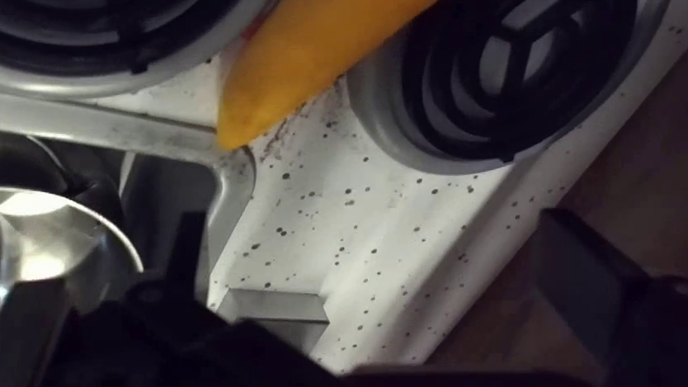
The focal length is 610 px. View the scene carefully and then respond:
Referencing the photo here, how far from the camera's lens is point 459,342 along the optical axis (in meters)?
0.380

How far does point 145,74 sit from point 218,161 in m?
0.056

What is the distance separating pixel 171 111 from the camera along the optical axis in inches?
8.42

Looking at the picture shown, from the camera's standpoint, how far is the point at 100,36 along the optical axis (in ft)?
0.563

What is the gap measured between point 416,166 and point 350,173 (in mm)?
30

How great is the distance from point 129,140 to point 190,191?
4.5 cm

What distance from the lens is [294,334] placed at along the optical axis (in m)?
0.302

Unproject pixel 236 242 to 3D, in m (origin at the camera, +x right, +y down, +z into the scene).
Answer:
(-0.049, 0.022, 0.271)

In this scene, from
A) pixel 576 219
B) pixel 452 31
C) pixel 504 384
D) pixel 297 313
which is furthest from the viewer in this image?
pixel 297 313

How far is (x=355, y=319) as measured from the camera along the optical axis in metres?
0.345

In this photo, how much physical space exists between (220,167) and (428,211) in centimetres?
11.7

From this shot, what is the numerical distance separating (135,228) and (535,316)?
212 millimetres

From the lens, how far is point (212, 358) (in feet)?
0.289

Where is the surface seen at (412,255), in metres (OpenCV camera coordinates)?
(0.035, 0.032, 0.323)

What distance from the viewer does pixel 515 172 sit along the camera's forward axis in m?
0.306

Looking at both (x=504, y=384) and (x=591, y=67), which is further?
(x=591, y=67)

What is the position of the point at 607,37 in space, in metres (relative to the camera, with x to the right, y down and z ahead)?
(0.101, -0.061, 0.245)

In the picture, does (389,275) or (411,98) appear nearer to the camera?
(411,98)

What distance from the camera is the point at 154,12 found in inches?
6.94

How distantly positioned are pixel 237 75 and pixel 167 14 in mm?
31

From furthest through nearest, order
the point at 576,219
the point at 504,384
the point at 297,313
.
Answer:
the point at 297,313 → the point at 576,219 → the point at 504,384

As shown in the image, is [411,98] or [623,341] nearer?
[623,341]

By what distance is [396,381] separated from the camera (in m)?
0.093
